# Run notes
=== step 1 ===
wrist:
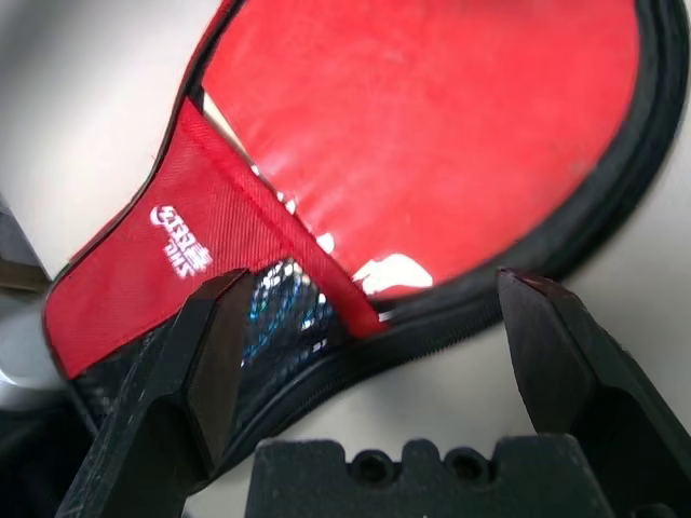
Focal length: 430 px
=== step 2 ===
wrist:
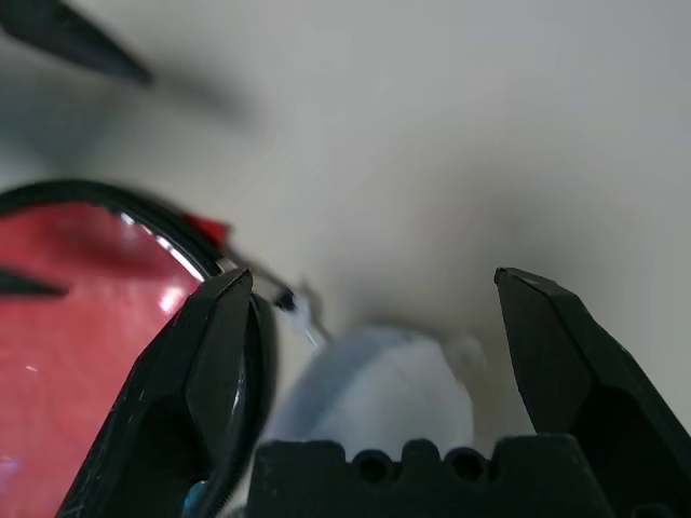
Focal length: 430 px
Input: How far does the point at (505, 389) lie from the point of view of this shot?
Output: The camera is 19.2 cm from the point at (505, 389).
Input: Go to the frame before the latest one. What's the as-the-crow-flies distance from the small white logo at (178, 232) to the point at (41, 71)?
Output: approx 15.0 cm
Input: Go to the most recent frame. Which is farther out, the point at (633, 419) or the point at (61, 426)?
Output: That's the point at (61, 426).
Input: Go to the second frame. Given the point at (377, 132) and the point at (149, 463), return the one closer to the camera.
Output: Looks like the point at (149, 463).
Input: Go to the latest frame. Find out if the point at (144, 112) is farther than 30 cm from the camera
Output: Nope.
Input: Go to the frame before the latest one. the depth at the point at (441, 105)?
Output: The depth is 15.4 cm.
